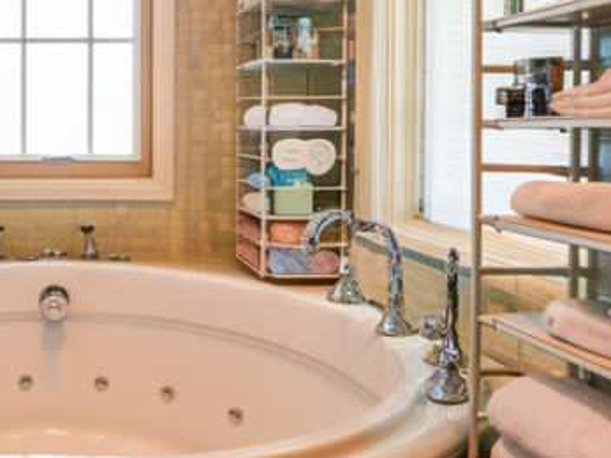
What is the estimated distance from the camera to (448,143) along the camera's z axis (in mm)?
2224

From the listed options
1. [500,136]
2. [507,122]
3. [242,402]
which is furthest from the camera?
[242,402]

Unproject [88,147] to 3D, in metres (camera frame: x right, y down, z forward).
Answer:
(-0.84, -0.31, 2.62)

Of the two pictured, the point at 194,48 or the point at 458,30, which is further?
the point at 194,48

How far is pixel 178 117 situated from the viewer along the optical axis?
8.43ft

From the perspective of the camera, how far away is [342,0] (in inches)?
90.9

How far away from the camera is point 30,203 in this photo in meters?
2.42

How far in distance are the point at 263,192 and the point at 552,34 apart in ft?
3.02

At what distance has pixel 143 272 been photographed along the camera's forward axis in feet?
7.63

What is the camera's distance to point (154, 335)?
233 centimetres

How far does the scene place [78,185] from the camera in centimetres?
247

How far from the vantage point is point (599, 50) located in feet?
4.88

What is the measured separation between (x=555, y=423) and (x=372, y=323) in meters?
0.74

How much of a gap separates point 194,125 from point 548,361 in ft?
4.66

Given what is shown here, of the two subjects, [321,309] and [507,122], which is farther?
[321,309]

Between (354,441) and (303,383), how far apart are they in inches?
31.4

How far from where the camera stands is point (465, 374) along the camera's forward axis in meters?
1.67

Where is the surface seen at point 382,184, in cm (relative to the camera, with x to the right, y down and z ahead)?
(21, -15, 236)

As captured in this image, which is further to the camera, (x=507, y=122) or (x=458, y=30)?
(x=458, y=30)

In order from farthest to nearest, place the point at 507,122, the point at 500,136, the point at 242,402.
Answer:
the point at 242,402 > the point at 500,136 > the point at 507,122

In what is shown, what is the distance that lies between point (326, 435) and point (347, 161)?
128 centimetres

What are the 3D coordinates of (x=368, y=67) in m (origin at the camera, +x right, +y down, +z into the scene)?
(0.18, -0.52, 2.35)

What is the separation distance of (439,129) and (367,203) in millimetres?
320
